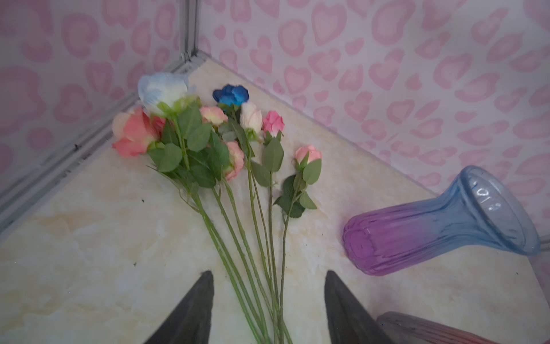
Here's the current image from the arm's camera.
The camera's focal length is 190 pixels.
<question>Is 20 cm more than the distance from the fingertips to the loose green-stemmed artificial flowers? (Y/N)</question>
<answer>N</answer>
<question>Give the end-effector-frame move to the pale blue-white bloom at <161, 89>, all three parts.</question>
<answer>left by 15.8 cm, up by 6.1 cm, forward by 24.2 cm</answer>
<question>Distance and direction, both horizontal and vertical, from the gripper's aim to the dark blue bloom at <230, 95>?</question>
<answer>left by 8.0 cm, up by 4.0 cm</answer>
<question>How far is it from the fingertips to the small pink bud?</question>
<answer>about 34.0 cm</answer>
